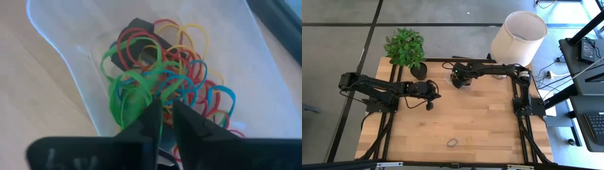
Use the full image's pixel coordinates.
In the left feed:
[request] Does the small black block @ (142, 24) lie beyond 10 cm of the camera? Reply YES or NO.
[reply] YES
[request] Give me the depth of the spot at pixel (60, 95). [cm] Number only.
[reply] 16.9
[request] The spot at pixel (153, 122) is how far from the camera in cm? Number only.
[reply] 7.2
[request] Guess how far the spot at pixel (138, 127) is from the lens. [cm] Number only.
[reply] 6.7
